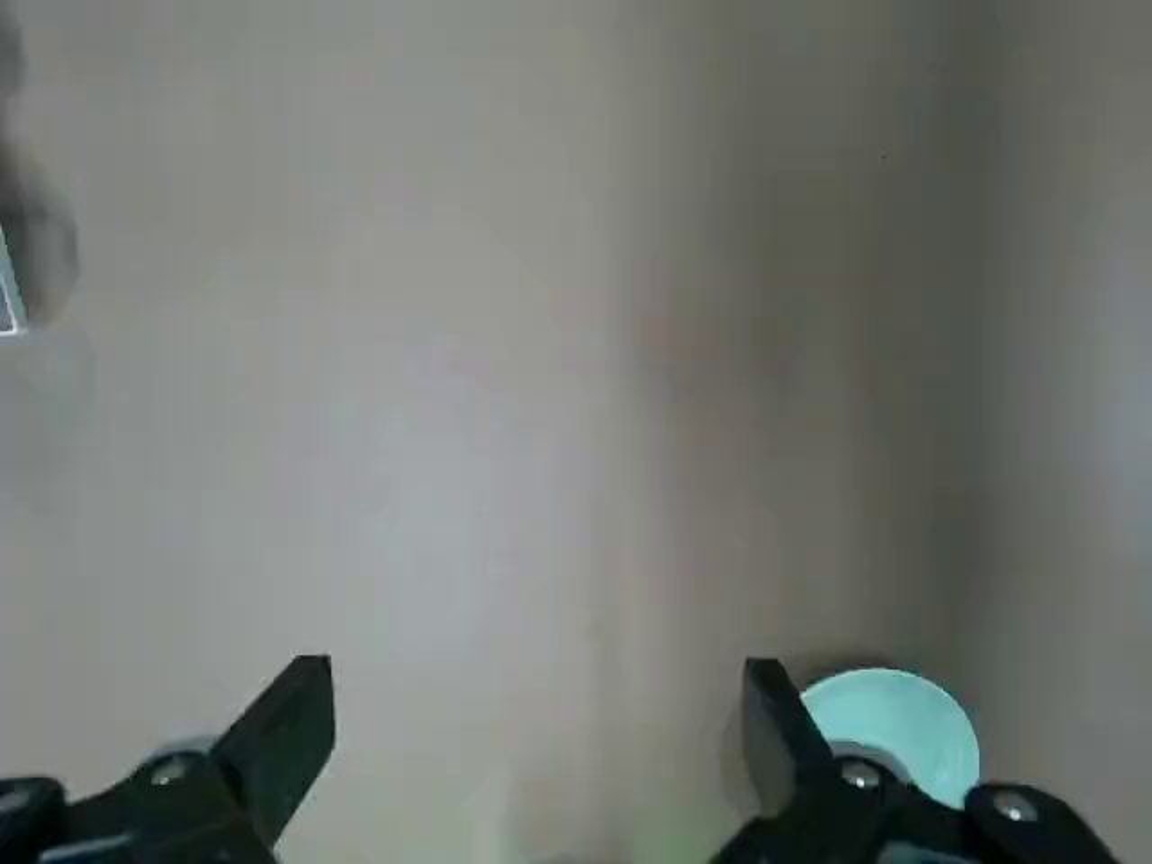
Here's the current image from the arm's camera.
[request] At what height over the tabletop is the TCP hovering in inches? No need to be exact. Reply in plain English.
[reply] I'd estimate 17 inches.
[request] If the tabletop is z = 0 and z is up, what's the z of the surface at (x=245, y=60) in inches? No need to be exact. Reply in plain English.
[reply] It's 0 inches up.
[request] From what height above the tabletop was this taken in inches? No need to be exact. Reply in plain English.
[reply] The camera is at 23 inches.
